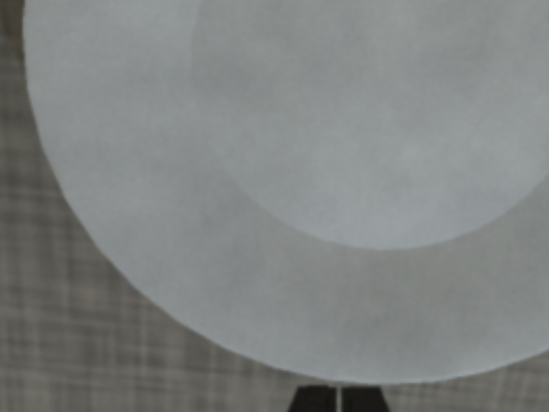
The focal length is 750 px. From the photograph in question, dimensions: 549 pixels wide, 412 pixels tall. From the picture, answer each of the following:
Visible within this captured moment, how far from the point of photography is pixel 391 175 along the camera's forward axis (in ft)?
0.978

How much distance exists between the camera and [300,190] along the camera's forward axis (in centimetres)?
30.5

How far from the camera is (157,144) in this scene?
294 millimetres

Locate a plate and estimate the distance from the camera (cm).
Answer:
(400, 21), 27.0 cm

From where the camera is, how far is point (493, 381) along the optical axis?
0.346 meters
